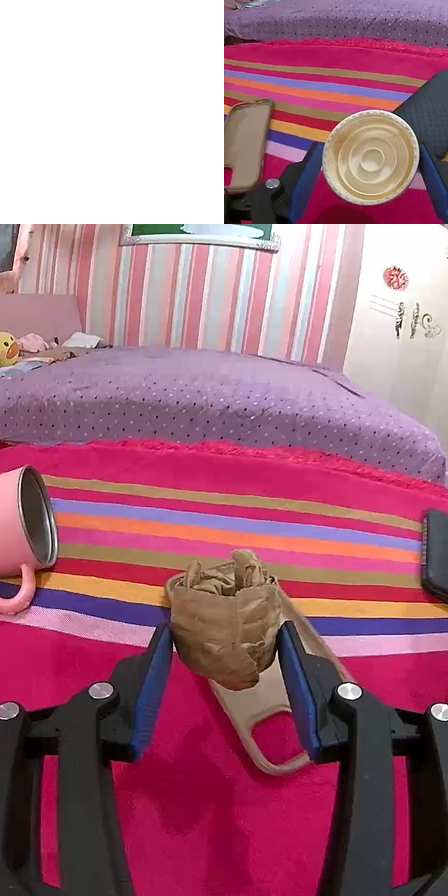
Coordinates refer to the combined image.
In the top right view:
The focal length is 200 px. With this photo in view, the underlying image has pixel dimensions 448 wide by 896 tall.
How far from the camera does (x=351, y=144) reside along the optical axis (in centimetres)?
11.5

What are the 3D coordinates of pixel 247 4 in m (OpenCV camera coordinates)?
(-0.830, -0.906, 1.431)

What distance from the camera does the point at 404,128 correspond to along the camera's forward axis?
109 mm

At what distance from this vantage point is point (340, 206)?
0.16 m

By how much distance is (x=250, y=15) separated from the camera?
115.1cm

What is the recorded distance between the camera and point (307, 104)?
10.53 inches

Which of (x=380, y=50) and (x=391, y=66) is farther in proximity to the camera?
(x=380, y=50)

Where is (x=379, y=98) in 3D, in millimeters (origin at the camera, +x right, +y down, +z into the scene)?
(58, -18, 256)

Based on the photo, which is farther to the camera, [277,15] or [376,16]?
[277,15]

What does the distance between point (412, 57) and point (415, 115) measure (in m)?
0.14

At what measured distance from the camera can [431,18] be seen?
72.0 centimetres

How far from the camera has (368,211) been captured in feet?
0.49

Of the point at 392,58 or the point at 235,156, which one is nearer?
the point at 235,156

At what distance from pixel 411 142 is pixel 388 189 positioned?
3.0 cm

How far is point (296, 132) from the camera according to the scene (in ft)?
0.76

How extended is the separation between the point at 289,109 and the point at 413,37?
0.74m

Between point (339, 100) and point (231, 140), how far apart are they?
0.16 meters
